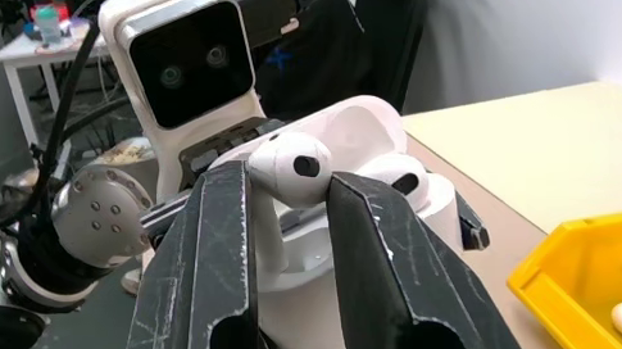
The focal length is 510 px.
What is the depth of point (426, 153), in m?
0.684
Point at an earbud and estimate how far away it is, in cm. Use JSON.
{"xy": [403, 172], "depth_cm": 11.8}
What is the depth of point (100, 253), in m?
0.284
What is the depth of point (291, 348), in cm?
12.6
